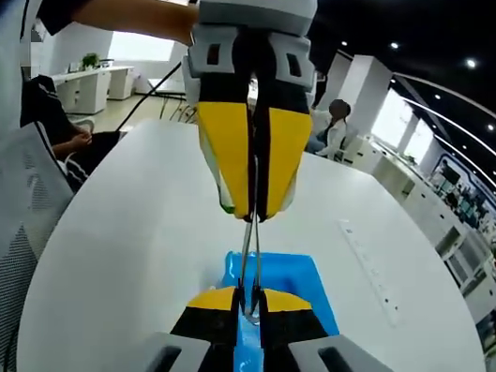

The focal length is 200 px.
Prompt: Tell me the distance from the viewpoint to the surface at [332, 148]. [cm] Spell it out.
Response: Two hundred fourteen centimetres

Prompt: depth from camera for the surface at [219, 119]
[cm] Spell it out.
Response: Eight centimetres

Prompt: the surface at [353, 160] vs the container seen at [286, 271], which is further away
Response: The surface at [353, 160]

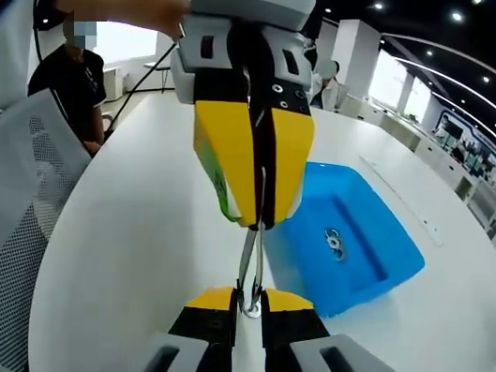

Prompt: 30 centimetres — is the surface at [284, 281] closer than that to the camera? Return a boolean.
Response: True

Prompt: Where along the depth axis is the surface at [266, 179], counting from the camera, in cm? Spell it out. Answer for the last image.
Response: Eight centimetres

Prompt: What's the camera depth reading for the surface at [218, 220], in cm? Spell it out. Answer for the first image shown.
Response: Thirty-four centimetres

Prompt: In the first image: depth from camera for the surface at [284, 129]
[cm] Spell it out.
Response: Nine centimetres

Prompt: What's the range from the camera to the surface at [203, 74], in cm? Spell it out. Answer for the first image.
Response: Nine centimetres

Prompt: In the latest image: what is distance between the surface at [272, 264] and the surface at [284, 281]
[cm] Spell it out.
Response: Two centimetres

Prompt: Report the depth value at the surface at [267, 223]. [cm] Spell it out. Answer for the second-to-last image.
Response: Thirty-seven centimetres

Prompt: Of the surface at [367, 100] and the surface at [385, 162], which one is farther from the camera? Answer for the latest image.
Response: The surface at [367, 100]

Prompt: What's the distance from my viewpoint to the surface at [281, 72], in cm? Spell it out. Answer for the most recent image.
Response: Nine centimetres

